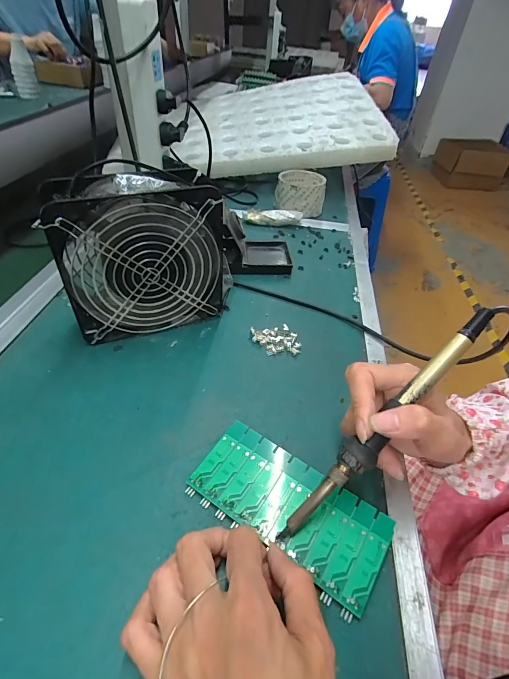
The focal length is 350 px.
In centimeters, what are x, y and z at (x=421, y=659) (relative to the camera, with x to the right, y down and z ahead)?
(9.5, 18.2, 20.0)

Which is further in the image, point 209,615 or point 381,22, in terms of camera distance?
point 381,22

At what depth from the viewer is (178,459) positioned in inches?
11.01

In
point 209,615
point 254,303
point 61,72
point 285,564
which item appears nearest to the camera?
point 209,615

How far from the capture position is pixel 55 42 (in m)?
1.33

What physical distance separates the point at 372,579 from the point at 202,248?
0.30 meters

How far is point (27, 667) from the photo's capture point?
18.8 centimetres

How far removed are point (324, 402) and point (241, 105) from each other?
77.8cm

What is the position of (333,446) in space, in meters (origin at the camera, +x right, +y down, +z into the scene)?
(0.068, 0.092, 0.299)

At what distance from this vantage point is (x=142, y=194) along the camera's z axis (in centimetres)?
28.8

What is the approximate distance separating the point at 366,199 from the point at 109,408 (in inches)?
68.43

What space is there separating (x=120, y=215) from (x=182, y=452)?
201 mm

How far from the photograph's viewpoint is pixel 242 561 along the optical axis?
187mm

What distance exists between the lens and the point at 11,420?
0.972ft

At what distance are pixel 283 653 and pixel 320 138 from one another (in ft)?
2.45

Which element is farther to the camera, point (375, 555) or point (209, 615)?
point (375, 555)

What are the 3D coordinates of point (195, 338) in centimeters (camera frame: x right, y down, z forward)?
(-6.5, -0.2, 38.5)

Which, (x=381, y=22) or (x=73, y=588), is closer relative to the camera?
(x=73, y=588)

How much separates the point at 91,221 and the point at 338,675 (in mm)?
346

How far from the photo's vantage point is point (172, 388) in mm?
330

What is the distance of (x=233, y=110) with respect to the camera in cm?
79.9

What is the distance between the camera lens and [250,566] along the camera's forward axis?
0.18 meters

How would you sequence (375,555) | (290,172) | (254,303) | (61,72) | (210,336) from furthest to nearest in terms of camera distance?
(61,72) → (290,172) → (254,303) → (210,336) → (375,555)
